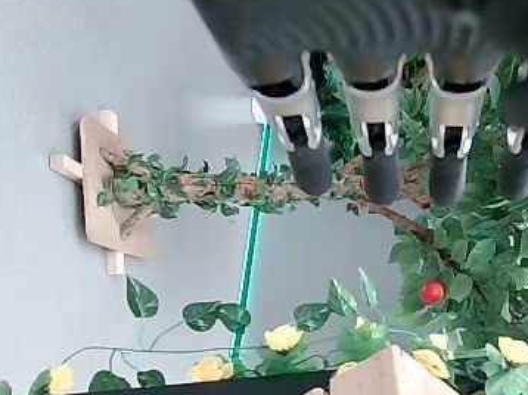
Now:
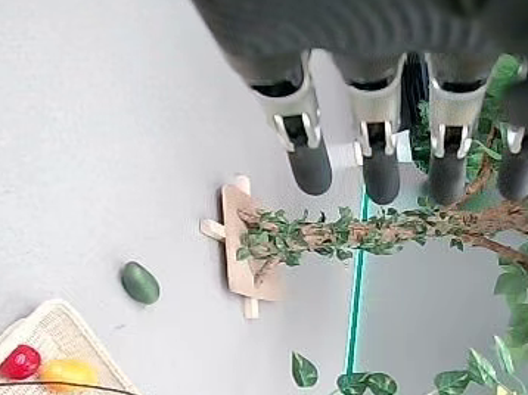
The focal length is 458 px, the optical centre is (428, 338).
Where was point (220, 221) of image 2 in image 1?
[77, 159]
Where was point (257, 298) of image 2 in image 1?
[123, 252]
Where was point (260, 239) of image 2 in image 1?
[127, 184]
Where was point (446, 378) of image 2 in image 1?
[306, 310]
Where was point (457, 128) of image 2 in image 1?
on the gripper
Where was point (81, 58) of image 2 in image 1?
out of view
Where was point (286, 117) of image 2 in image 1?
on the gripper
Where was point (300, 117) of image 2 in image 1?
on the gripper
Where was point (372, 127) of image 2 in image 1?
on the gripper
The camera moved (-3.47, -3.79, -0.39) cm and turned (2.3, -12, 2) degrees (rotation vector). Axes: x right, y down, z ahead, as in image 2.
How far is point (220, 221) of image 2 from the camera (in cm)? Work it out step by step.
In image 1: (77, 159)
Lens distortion: small
Without the rotation = (77, 159) rotated by (-2.3, 12, -2) degrees = (209, 209)
Parallax in y = 209 - 221 = -12 px
Pixels from centre = 209 - 338 = -129 px
Depth = (focal length * move down - pixels from centre * move ahead) / parallax = (458 * (-3.79) - (-129) * (-0.39)) / (-12) = (-1735.82 - 50.31) / (-12) = -1786.13 / (-12) = 148.8 cm
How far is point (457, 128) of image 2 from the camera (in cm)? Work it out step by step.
In image 1: it moves with the camera, so can't triangulate
Estimated depth ~ 15.2 cm
